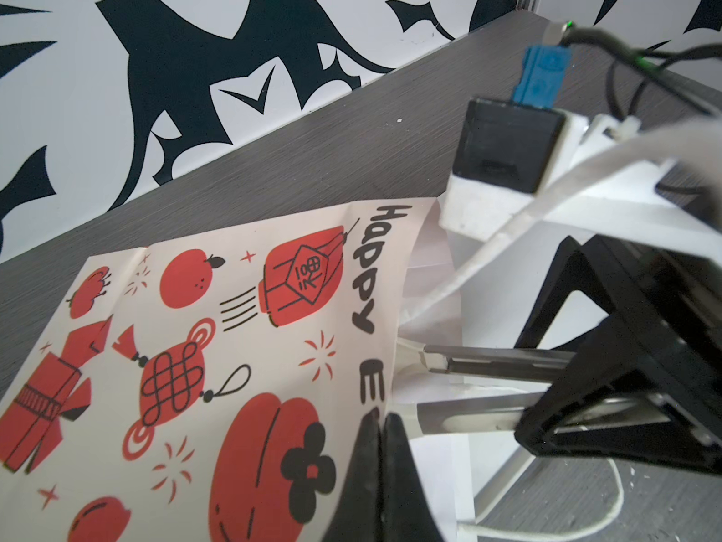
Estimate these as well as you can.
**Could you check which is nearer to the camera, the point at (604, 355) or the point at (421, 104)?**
the point at (604, 355)

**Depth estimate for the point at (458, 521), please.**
211 mm

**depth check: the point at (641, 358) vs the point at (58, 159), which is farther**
the point at (58, 159)

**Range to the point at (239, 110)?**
457 mm

